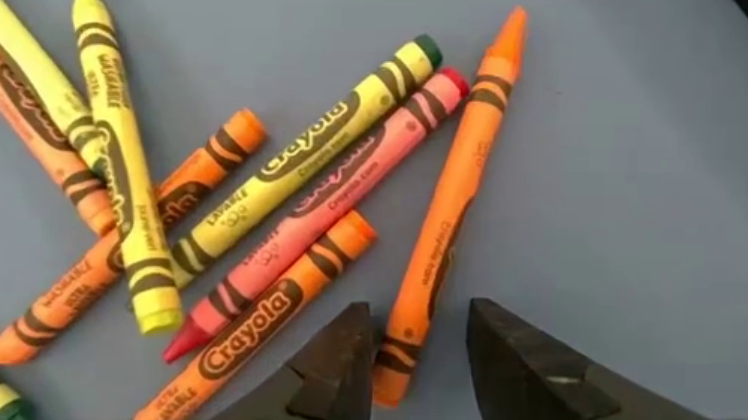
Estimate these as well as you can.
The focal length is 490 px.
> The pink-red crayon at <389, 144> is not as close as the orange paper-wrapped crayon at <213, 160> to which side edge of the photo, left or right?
left
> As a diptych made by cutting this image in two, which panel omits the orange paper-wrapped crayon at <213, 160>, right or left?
right
